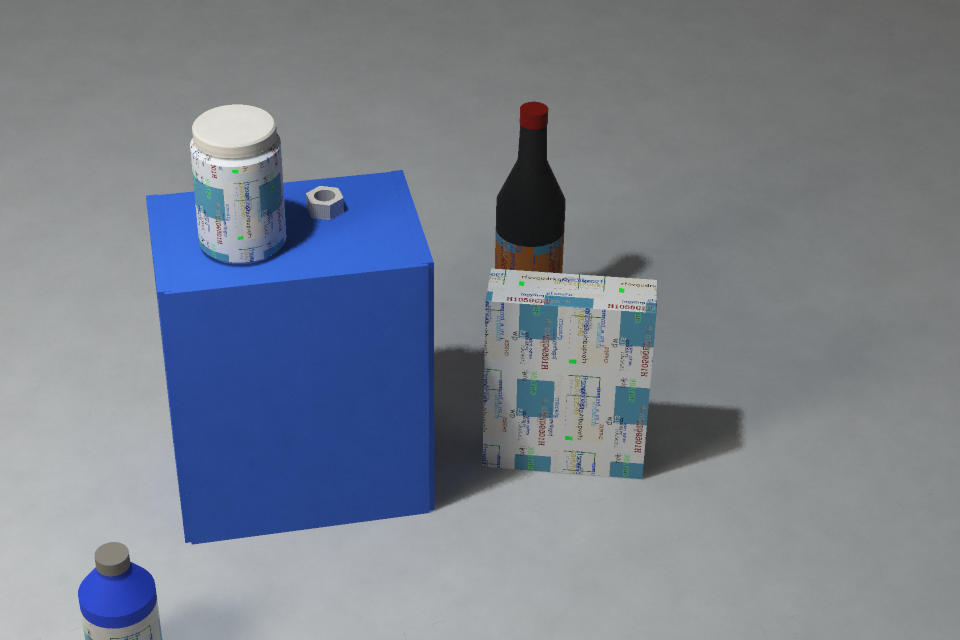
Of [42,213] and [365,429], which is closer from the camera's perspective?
[365,429]

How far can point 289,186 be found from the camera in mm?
1809

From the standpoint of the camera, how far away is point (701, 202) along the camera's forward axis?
236.6 centimetres

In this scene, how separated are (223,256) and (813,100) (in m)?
1.17

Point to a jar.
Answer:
(238,184)

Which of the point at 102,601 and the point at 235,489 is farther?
the point at 235,489

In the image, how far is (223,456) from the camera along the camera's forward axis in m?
1.78

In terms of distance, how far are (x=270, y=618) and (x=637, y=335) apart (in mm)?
450

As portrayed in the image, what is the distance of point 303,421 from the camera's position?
70.01 inches

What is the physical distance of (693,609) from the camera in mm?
1776

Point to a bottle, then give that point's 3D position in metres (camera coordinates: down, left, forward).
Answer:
[118,598], at (0.245, 0.318, 1.621)

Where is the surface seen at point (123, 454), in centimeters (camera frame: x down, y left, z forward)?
(14.2, 37.7, 195.0)

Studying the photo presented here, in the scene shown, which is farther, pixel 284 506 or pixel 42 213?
pixel 42 213

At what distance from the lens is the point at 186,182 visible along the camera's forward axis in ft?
7.84

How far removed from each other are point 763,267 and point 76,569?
91.6 cm

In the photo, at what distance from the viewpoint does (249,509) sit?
1829 mm

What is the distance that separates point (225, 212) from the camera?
5.444ft

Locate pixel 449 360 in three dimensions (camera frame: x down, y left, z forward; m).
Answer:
(0.046, 0.035, 2.090)

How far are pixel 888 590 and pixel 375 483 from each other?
0.52 m
